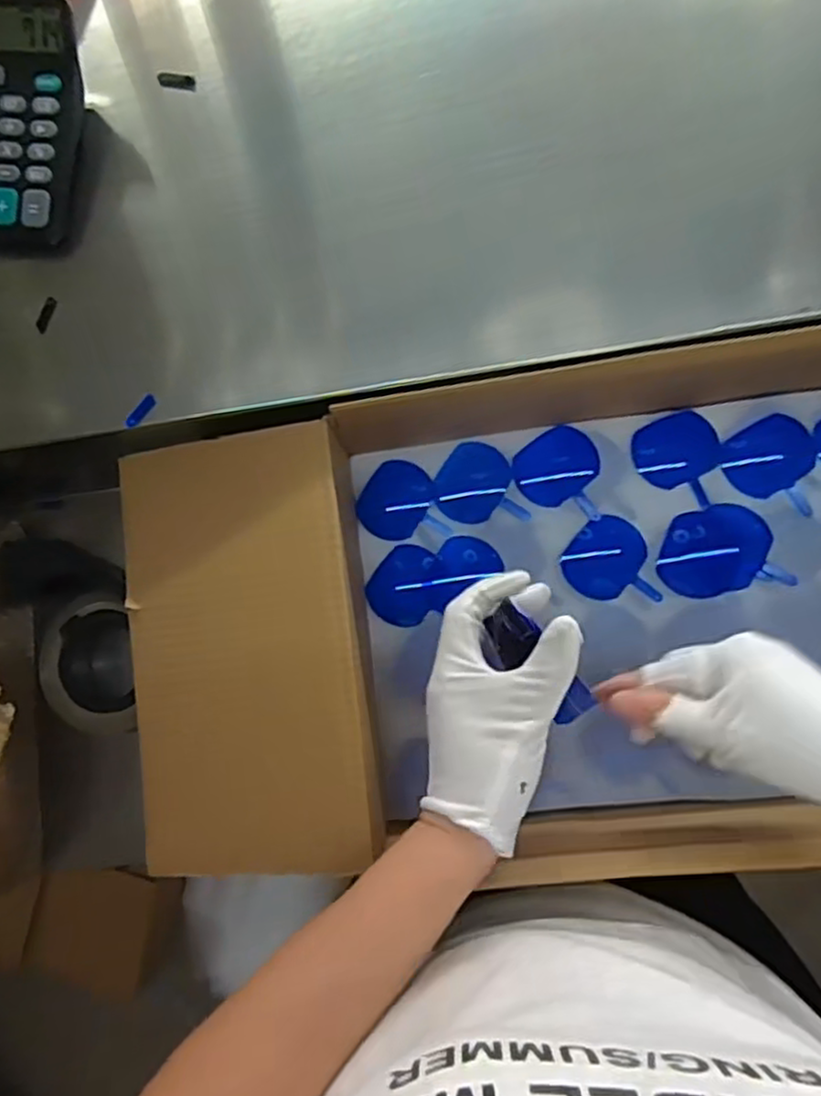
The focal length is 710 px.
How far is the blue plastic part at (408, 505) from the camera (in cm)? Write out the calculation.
Endpoints: (356, 497), (449, 532)
Actual size: about 7.5 cm
Size in the image = sqrt((449 - 356)^2 + (532 - 497)^2) = 99 px
Distance from the camera = focal length * actual size / size in the image = 710 * 7.5 / 99 = 53.8 cm
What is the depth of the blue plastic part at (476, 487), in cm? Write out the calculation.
Endpoints: (439, 510), (527, 510)
Actual size: about 6.5 cm
Size in the image = 527 - 439 = 88 px
Distance from the camera = focal length * actual size / size in the image = 710 * 6.5 / 88 = 52.4 cm
